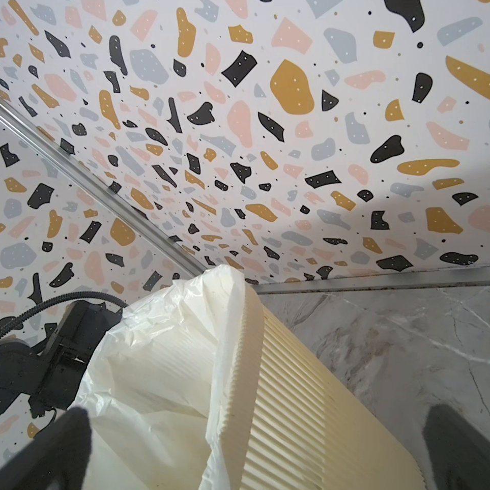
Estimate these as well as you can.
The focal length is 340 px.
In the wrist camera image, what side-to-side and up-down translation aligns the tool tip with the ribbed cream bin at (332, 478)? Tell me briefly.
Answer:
0.050 m to the right and 0.161 m down, roughly.
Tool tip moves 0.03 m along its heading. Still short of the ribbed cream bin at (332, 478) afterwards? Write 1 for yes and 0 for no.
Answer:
1
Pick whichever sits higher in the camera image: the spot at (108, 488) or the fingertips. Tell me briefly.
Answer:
The fingertips are higher in the camera image.
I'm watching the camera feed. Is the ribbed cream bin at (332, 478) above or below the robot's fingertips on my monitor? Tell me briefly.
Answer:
The ribbed cream bin at (332, 478) appears below the robot's fingertips in the image.
